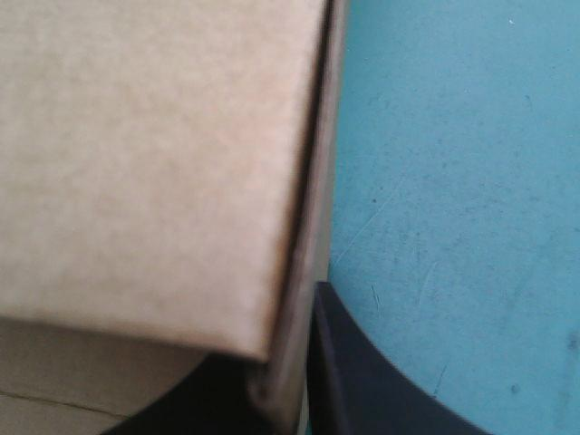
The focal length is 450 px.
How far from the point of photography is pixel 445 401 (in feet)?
0.709

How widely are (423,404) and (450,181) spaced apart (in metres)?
0.215

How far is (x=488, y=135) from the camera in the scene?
274 mm

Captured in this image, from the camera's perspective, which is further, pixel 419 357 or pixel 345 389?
pixel 419 357

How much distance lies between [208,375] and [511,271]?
208 mm

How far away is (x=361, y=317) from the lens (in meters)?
0.239

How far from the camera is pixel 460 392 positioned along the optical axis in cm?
21.7

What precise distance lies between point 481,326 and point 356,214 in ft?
0.287

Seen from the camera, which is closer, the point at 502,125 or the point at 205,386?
the point at 205,386

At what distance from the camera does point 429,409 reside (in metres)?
0.067

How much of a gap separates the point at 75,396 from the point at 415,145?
0.235m

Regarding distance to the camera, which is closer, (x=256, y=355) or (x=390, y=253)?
(x=256, y=355)

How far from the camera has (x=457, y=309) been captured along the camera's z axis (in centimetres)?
23.4

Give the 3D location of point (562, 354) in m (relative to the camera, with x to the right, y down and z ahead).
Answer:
(0.132, 0.076, 0.218)

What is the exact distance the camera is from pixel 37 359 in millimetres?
237

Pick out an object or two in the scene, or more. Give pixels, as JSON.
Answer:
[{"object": "upright end wall", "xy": [298, 227]}]

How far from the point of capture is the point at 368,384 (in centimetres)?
7.3

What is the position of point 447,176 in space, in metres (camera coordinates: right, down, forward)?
(0.094, -0.012, 0.267)
